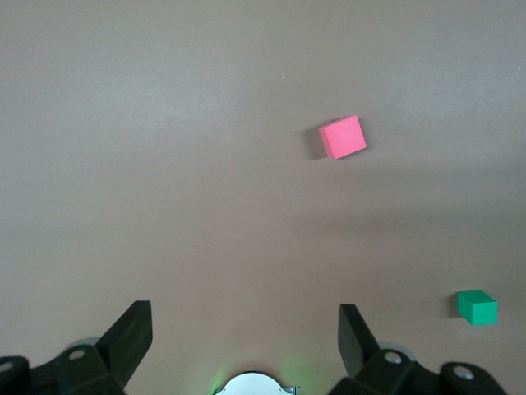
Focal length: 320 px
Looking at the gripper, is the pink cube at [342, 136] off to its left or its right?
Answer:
Right
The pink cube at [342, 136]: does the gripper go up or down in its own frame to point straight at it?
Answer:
Up
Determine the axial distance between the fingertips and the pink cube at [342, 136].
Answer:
399 mm
